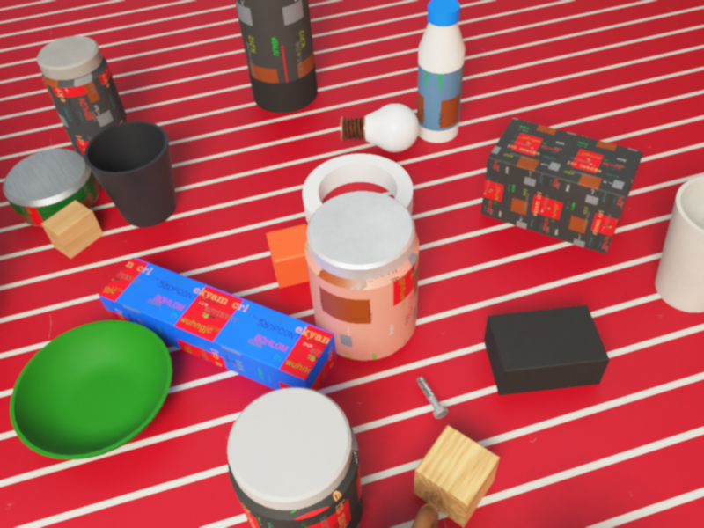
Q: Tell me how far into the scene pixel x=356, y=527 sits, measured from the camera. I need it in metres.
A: That's 0.449 m.
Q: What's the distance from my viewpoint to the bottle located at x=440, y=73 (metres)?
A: I'd estimate 0.660 m.
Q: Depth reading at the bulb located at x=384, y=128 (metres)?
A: Depth: 0.684 m.
